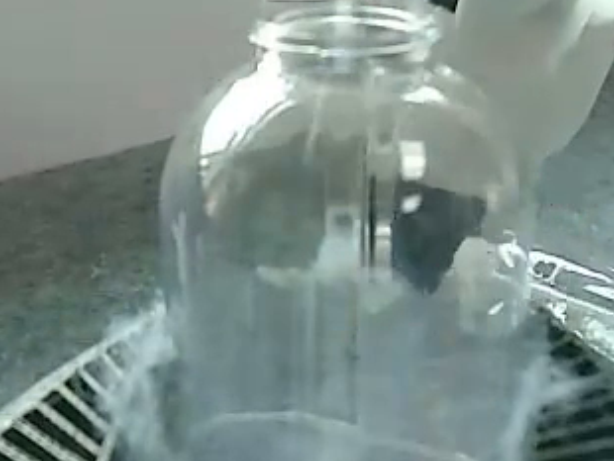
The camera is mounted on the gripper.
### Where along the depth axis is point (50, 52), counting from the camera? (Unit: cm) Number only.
43.6

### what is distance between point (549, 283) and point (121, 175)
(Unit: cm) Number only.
21.4

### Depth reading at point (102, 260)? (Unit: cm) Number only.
38.7

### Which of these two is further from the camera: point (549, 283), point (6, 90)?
point (6, 90)

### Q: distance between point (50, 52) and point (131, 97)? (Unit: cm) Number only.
5.0

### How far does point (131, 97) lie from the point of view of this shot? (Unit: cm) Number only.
46.6

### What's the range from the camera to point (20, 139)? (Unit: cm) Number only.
45.0

